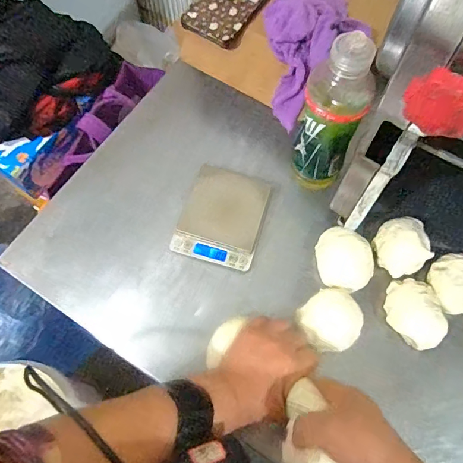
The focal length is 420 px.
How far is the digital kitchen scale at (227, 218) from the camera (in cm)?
54.6
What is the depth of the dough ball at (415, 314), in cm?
49.5
